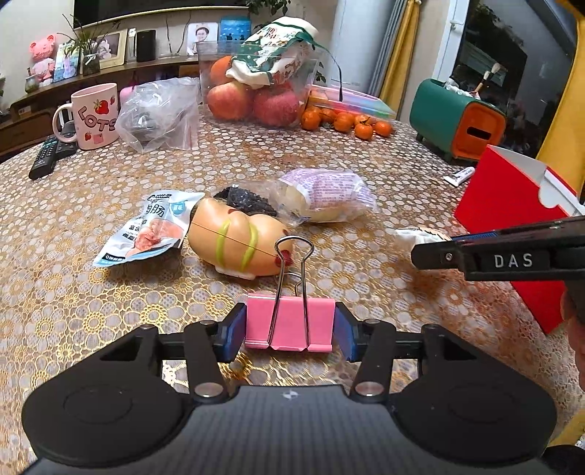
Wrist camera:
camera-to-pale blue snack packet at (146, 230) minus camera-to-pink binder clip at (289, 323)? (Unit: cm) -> 6.0 centimetres
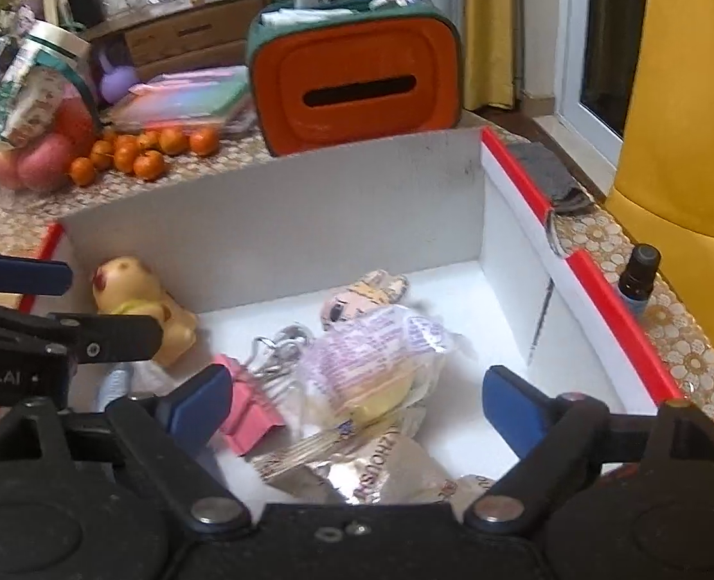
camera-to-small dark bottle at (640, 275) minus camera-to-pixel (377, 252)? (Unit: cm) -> -7.5 centimetres
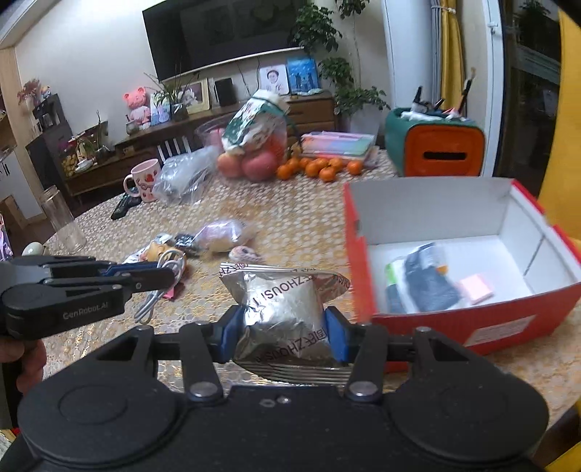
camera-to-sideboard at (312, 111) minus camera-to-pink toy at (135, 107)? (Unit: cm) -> -27.4 centimetres
